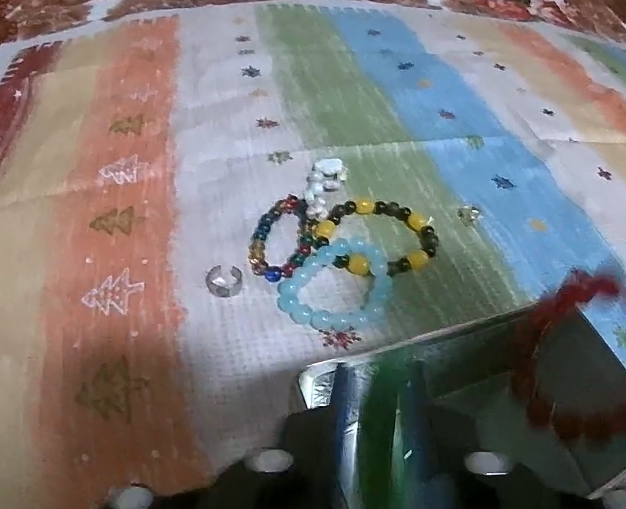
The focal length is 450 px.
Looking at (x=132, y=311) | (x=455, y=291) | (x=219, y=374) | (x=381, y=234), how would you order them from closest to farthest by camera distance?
1. (x=219, y=374)
2. (x=132, y=311)
3. (x=455, y=291)
4. (x=381, y=234)

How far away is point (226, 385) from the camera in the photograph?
229mm

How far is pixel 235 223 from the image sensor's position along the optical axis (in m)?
0.317

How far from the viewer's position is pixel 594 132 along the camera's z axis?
0.466 metres

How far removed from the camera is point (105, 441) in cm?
19.7

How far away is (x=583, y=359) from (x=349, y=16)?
62.8 centimetres

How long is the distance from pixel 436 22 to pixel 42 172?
64.0 centimetres

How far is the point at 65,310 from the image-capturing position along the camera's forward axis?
253mm

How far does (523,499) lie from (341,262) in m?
0.239

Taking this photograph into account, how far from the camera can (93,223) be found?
307mm

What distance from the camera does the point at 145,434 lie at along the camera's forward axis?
7.97 inches

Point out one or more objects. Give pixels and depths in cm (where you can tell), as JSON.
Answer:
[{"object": "yellow-and-dark bead bracelet", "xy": [391, 232]}, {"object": "silver ring", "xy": [223, 279]}, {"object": "multicolour bead bracelet", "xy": [275, 246]}, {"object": "shiny metal tray", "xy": [603, 371], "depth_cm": 17.4}, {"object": "bedspread", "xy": [77, 224], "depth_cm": 30.7}, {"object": "light blue bead bracelet", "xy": [334, 289]}]

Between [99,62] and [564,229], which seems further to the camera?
[99,62]

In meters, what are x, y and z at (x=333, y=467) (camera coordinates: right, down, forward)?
(0.003, 0.041, 0.079)

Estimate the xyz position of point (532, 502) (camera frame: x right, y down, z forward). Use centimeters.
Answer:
(3.5, 4.1, 6.0)

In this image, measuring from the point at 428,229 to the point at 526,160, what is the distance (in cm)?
16.9

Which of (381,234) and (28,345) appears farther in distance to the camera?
(381,234)

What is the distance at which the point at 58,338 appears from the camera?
23.8 cm
